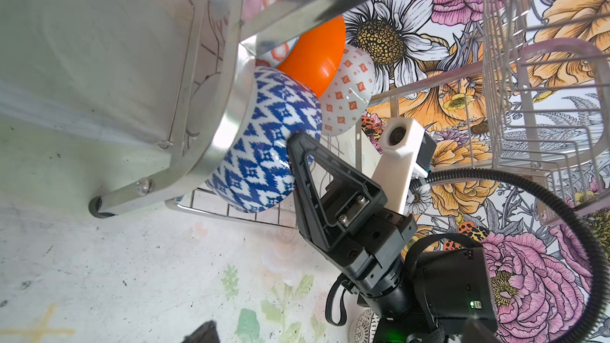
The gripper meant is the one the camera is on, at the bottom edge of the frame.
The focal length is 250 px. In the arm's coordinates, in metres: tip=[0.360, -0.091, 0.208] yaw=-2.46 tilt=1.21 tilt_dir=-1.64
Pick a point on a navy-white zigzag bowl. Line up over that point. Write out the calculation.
Navy-white zigzag bowl: pixel (265, 143)
Spot straight below the gripper: (106, 307)
Offset right in the picture ≈ 0.015 m
Offset up in the picture ≈ 0.100 m
Picture right, in the arm's axes = (cos(yaw), sin(yaw)) = (cos(-2.46), sin(-2.46)) = (-0.777, -0.630)
Picture up, in the arm's axes = (-sin(yaw), cos(yaw)) = (0.630, -0.777)
Move = offset right × picture right + offset up × picture up = 0.015 × (-0.777, -0.630) + 0.100 × (0.630, -0.777) = (0.051, -0.087) m
New position = tip + move = (0.360, -0.091) + (0.051, -0.087) = (0.411, -0.178) m
Distance to move = √(0.051² + (-0.087)²) = 0.101 m
Lined up to begin with (within 0.02 m)? 0.101 ≥ 0.02, so no
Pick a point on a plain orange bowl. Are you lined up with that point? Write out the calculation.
Plain orange bowl: pixel (314, 55)
Spot straight below the gripper: (106, 307)
Offset right in the picture ≈ 0.069 m
Offset up in the picture ≈ 0.214 m
Picture right, in the arm's axes = (cos(yaw), sin(yaw)) = (cos(-2.46), sin(-2.46)) = (-0.777, -0.630)
Picture up, in the arm's axes = (-sin(yaw), cos(yaw)) = (0.630, -0.777)
Move = offset right × picture right + offset up × picture up = 0.069 × (-0.777, -0.630) + 0.214 × (0.630, -0.777) = (0.081, -0.210) m
New position = tip + move = (0.360, -0.091) + (0.081, -0.210) = (0.441, -0.301) m
Distance to move = √(0.081² + (-0.210)²) = 0.225 m
Lined up (within 0.02 m)? 0.225 ≥ 0.02, so no
